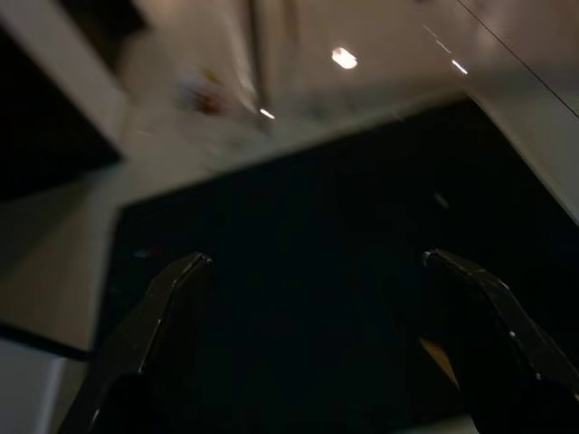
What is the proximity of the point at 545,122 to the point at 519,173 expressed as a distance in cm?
18.3

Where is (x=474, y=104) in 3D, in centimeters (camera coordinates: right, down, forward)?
(51.7, -31.8, 105.7)

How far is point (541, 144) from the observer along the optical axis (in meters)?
0.933

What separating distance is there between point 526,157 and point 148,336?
3.478 ft

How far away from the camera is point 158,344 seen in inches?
2.80

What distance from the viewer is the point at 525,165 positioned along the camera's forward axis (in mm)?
912

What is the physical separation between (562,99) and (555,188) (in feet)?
0.997

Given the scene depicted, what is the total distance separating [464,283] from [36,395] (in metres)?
1.057

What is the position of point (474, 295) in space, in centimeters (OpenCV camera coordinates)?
(4.1, 1.8, 8.3)

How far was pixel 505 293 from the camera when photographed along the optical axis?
0.082m

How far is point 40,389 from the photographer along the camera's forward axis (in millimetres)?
850

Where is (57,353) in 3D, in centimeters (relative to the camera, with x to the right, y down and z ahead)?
(-58.6, 34.2, 90.8)

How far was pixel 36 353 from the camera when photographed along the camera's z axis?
870 mm

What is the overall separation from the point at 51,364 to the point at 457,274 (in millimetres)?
1075

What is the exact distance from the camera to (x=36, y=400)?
83.5cm

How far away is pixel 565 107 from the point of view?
97.8cm

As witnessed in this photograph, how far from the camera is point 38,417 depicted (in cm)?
82.1
